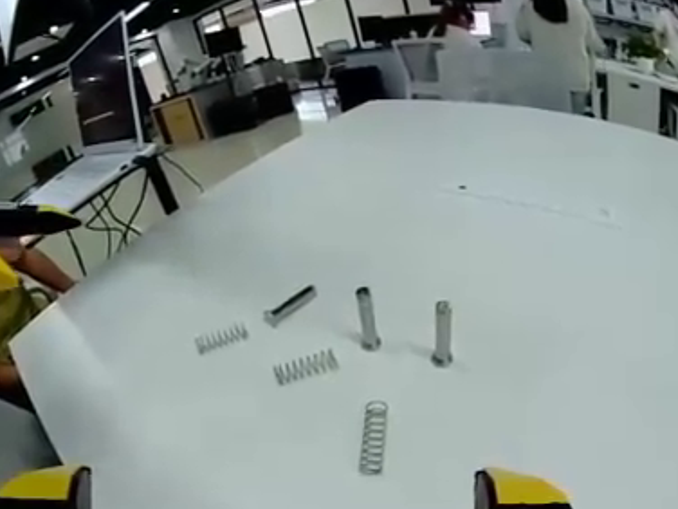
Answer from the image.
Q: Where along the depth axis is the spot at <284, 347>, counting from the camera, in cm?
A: Maybe 33.4 centimeters.
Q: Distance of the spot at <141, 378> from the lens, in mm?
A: The camera is 326 millimeters from the spot at <141, 378>.
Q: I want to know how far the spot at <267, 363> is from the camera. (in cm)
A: The spot at <267, 363> sits about 32.0 centimeters away.
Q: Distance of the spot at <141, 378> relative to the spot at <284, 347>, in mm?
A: I get 149 millimeters.
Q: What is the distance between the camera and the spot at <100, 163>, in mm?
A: Looks like 583 millimeters.
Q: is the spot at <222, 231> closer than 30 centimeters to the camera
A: Nope
